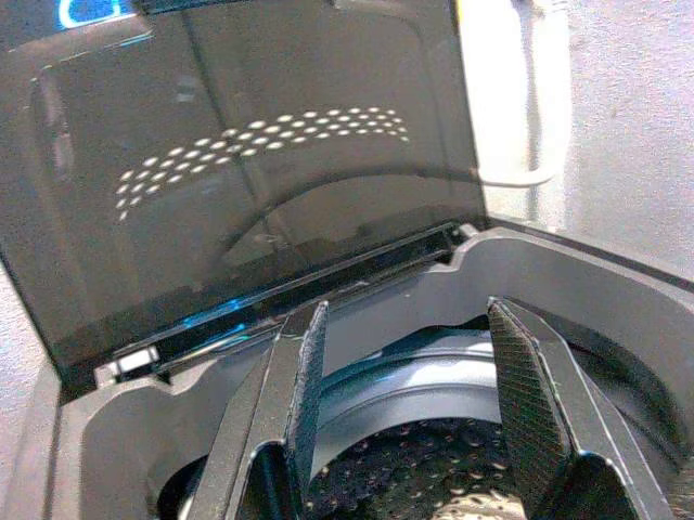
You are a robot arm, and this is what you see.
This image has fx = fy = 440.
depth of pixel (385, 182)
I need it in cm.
It's about 46.4 centimeters away.
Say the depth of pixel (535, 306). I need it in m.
Depth: 0.469 meters.
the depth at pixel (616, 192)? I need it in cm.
The camera is 76.3 centimeters from pixel (616, 192).
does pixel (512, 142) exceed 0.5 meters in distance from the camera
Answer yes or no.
yes
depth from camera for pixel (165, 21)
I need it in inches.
13.1 inches or so.
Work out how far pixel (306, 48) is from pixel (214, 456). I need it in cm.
approx 38.5 centimeters
